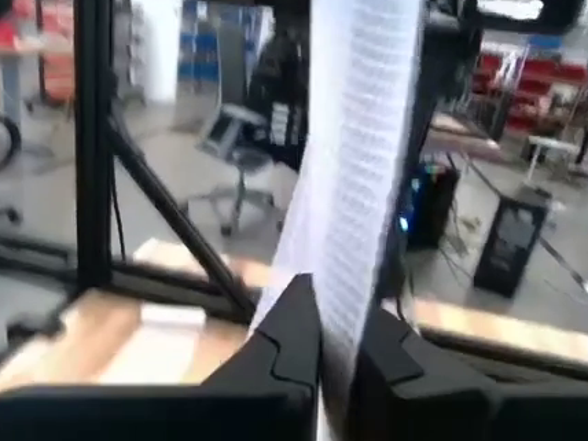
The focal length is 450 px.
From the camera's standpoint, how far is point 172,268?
650 millimetres

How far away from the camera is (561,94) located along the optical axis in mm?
4592

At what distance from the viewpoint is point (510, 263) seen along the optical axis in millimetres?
2302

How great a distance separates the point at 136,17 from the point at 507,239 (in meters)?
4.382

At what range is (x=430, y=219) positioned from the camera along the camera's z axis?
2.674 meters

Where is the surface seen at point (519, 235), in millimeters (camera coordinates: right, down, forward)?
(1121, 75, 2252)

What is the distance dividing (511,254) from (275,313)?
2475 millimetres

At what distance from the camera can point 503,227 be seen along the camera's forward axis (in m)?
2.289

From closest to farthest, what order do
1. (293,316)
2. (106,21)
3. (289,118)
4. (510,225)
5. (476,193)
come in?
(293,316) → (106,21) → (289,118) → (510,225) → (476,193)

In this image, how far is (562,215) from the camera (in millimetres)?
3908

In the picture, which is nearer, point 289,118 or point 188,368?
point 188,368

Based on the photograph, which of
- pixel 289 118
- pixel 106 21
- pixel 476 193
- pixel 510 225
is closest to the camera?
pixel 106 21

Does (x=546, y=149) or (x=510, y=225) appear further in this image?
(x=546, y=149)

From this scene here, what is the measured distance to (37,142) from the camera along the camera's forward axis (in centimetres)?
345.3

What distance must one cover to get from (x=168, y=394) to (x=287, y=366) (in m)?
0.030

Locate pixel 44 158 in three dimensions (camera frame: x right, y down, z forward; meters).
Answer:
(-1.815, -0.450, 3.146)

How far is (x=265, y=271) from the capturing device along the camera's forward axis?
2.401 feet

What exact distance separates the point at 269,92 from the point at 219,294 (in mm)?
1598

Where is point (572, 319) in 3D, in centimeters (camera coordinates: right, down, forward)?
(136.6, 48.7, 222.9)

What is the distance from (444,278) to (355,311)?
8.198 ft

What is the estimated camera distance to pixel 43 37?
313.5 cm

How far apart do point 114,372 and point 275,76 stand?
169.0 centimetres
